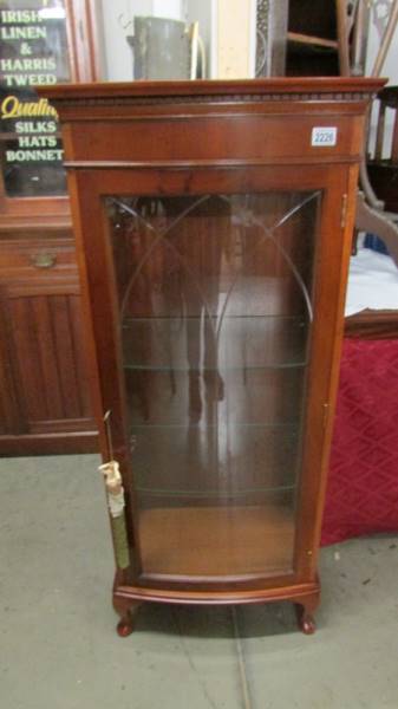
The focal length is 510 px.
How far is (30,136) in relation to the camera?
157 centimetres

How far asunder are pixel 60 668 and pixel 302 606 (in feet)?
1.89

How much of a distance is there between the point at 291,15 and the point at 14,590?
162cm

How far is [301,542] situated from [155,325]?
22.5 inches

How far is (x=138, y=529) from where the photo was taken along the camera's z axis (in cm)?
113

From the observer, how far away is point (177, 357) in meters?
1.08

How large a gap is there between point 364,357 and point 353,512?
475 millimetres

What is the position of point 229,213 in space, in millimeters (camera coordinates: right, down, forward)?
(55, -251, 897)

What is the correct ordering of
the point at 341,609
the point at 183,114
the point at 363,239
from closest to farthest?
the point at 183,114 → the point at 341,609 → the point at 363,239

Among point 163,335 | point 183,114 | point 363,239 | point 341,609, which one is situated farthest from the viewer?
point 363,239

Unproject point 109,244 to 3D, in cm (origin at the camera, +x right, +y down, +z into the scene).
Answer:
(-15, -19, 85)

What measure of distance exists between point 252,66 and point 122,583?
111 cm

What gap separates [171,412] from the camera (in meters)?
1.13

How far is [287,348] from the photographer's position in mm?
1027

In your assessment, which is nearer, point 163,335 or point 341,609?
point 163,335

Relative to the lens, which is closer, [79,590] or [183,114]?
[183,114]

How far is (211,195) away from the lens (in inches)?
32.9

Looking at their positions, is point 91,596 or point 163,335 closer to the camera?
point 163,335

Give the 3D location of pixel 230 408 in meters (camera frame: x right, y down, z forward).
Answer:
(0.07, 0.12, 1.14)

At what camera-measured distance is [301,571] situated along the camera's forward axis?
1.14m

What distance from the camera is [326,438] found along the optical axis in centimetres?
100

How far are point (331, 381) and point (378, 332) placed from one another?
0.32 m

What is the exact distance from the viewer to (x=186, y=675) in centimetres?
114
